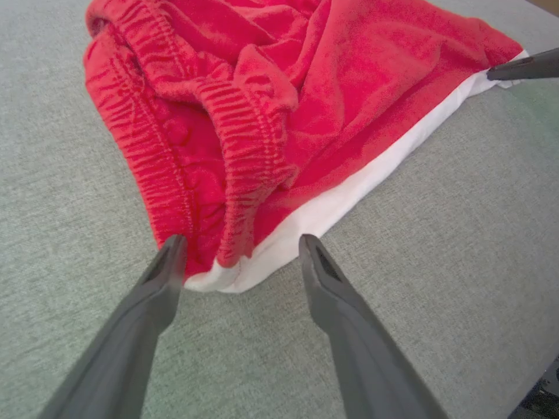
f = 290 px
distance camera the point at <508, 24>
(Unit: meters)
About 0.291 meters
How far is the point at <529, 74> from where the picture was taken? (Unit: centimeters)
About 21.3 centimeters
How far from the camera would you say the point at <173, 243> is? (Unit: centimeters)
About 9.0 centimeters
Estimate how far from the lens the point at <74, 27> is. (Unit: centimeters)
About 17.6 centimeters
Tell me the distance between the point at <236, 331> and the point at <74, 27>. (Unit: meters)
About 0.221 meters
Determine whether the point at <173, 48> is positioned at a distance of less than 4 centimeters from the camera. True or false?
False
